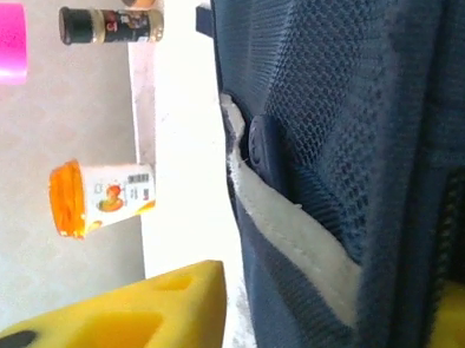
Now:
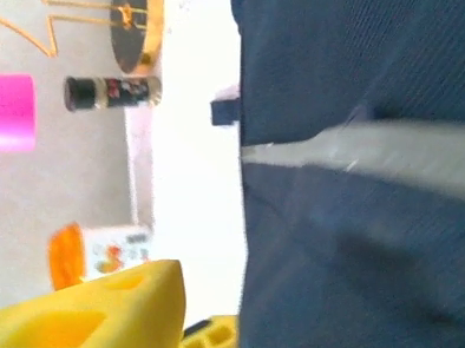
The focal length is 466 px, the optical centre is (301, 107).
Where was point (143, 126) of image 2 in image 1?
[145, 63]
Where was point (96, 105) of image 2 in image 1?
[92, 39]
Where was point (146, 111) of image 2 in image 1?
[148, 47]
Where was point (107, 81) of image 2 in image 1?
[105, 13]
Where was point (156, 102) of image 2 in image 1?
[157, 37]
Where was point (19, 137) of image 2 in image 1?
[11, 69]
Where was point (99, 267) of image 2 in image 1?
[100, 205]
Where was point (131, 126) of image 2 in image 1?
[133, 63]
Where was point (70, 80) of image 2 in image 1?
[64, 11]
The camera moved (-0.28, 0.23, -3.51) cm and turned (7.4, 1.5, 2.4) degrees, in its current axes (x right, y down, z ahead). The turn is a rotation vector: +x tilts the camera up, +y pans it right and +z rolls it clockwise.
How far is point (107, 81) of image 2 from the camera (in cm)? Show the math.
Match in image 1: (105, 13)
Lens distortion: small
With the camera's turn undone = (105, 13) rotated by (-7.4, -1.5, -2.4) degrees = (91, 82)
Shift in x = 91 − 107 = -16 px
Pixels from centre = 91 − 301 = -210 px
Depth = (focal length × move right − pixels from centre × move ahead) ÷ shift = (466 × (-0.28) − (-210) × (-3.51)) ÷ (-16) = (-130.48 − 737.1) ÷ (-16) = -867.58 ÷ (-16) = 54.2 cm
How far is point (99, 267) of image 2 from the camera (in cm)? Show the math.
Match in image 1: (100, 205)
Lens distortion: small
With the camera's turn undone = (100, 205) rotated by (-7.4, -1.5, -2.4) degrees = (83, 281)
Shift in x = 83 − 99 = -16 px
Pixels from centre = 83 − 301 = -218 px
Depth = (focal length × move right − pixels from centre × move ahead) ÷ shift = (466 × (-0.28) − (-218) × (-3.51)) ÷ (-16) = (-130.48 − 765.18) ÷ (-16) = -895.66 ÷ (-16) = 56.0 cm
